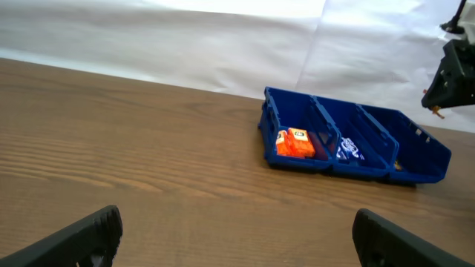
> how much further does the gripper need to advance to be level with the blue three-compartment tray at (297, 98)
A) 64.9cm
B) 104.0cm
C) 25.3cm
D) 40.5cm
D) 40.5cm
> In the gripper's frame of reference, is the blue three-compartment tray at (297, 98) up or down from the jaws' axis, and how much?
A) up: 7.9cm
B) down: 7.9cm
B) down: 7.9cm
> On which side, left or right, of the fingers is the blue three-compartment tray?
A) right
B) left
A) right
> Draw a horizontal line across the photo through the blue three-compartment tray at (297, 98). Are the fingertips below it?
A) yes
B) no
A) yes
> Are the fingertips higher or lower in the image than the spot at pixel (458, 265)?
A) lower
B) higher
B) higher
